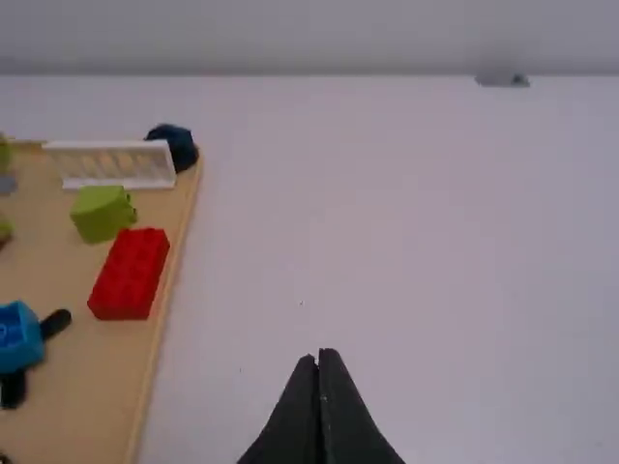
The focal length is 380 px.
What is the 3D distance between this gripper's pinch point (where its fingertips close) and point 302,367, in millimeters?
14

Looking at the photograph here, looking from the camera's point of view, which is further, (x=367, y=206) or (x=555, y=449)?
(x=367, y=206)

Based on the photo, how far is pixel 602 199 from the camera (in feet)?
1.085

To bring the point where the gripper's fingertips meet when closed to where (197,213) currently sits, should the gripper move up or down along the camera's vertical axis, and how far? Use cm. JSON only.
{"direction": "up", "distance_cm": 5.3}

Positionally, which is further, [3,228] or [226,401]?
[3,228]

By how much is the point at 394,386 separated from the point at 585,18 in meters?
0.538

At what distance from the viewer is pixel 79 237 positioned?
28.9cm

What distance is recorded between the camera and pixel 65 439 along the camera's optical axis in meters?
0.194

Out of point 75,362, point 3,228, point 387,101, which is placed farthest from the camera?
point 387,101

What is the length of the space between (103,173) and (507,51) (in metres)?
0.514

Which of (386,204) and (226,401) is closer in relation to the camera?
(226,401)

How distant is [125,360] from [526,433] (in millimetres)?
231

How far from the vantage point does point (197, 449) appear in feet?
0.639

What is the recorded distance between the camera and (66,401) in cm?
20.7

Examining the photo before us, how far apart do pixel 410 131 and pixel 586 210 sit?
0.178 m

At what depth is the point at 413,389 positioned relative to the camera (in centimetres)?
21.7

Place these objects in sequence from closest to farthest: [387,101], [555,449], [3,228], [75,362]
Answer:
[555,449] < [75,362] < [3,228] < [387,101]

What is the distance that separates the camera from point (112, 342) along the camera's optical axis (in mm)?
231

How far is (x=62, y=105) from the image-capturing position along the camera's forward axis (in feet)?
1.421

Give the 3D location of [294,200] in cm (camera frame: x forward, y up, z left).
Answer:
(32.6, 3.0, 2.0)

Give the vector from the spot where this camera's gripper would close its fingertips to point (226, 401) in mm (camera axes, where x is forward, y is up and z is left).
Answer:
(117, -59, 52)

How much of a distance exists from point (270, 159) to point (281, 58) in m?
0.213

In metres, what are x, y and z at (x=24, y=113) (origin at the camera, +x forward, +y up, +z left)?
(0.420, 0.137, 0.330)

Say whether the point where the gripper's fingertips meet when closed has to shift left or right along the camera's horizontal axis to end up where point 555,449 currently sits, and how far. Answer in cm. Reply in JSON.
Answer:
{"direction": "right", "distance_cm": 12.4}

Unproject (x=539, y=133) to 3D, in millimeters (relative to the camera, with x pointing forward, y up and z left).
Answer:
(403, 110, -238)

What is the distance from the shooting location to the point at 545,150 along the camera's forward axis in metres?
0.383

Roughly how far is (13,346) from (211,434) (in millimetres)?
118
